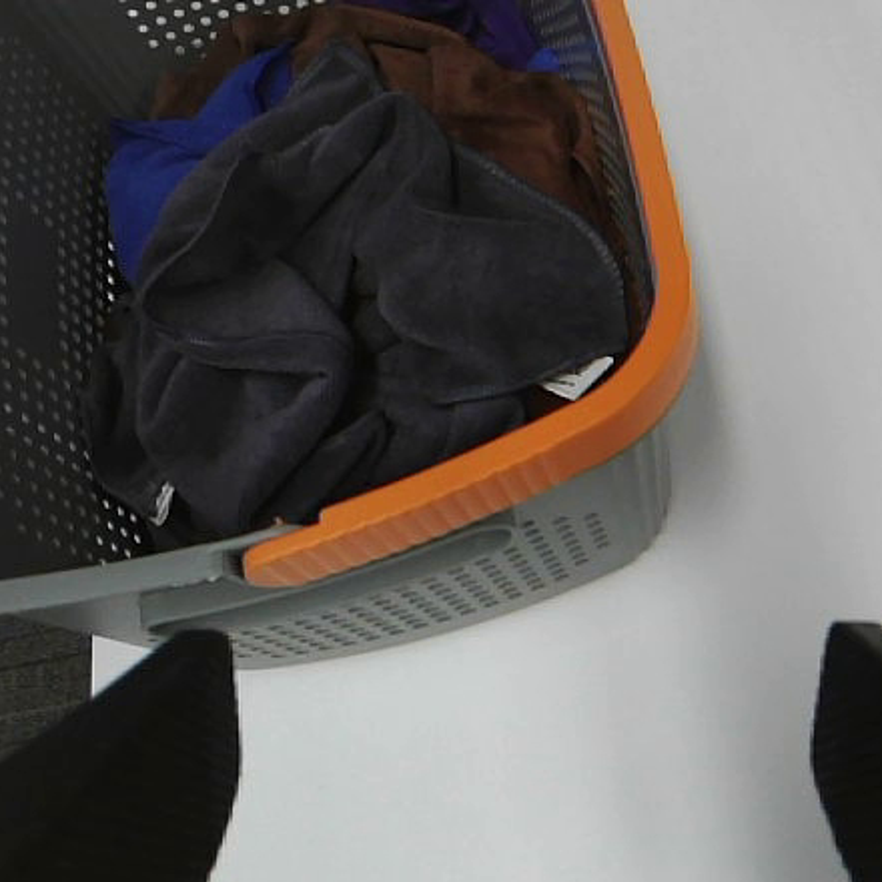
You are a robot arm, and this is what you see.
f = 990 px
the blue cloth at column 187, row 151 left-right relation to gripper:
left
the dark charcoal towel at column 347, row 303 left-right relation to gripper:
left
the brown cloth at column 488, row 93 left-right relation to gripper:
left
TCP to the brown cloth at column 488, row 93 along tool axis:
37.2 cm
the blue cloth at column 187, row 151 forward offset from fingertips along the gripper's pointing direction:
40.2 cm
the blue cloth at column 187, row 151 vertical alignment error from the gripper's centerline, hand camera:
up 3.1 cm
